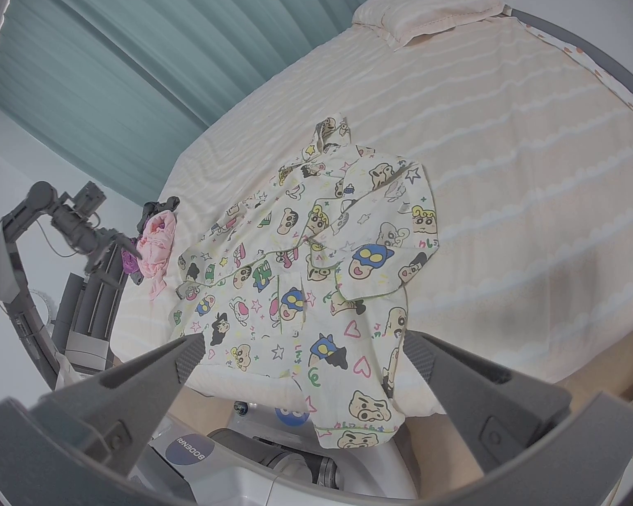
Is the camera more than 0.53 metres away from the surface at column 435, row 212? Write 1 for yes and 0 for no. 0
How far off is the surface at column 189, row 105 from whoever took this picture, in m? 1.259
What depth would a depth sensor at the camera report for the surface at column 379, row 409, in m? 0.206
